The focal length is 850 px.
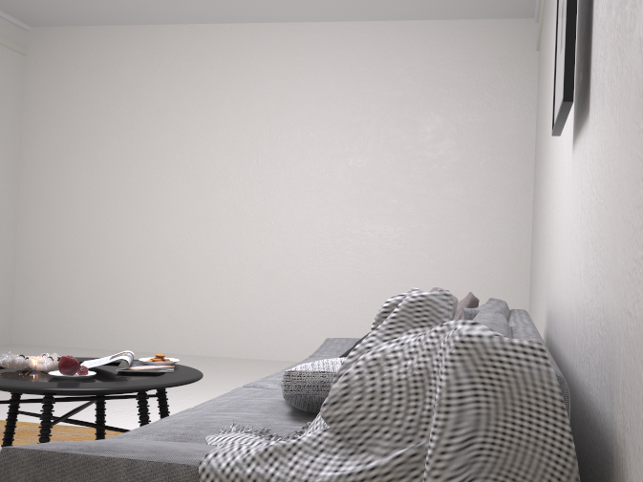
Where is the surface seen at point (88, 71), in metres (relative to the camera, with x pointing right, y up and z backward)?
(-2.32, 1.69, -8.53)

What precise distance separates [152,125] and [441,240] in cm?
305

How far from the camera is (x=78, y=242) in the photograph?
8.48 metres

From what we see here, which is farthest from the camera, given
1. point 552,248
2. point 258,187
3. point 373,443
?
point 258,187

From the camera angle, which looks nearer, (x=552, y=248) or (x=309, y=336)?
(x=552, y=248)

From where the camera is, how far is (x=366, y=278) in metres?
7.84

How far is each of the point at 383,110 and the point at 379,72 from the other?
360 mm

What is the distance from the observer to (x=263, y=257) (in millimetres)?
8058

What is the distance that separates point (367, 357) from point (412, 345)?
0.09 metres

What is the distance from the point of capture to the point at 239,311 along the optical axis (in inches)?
319

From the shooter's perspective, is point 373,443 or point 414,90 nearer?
point 373,443

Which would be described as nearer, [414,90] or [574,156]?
[574,156]

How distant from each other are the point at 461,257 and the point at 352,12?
7.97ft

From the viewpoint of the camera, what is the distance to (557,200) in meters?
3.60

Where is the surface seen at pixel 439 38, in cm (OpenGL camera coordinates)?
(109, 186, -778)

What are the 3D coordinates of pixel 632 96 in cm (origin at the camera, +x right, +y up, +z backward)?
(53, 25, -143)

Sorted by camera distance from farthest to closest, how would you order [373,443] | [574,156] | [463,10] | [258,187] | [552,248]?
[258,187] > [463,10] > [552,248] > [574,156] > [373,443]

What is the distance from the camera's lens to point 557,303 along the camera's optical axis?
331 centimetres

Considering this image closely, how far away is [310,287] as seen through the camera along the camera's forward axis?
7.95 m

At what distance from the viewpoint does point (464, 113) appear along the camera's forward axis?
7702 mm

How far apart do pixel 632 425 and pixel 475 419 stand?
0.28 meters

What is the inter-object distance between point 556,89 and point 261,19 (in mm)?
5741

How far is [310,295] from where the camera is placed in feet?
26.0
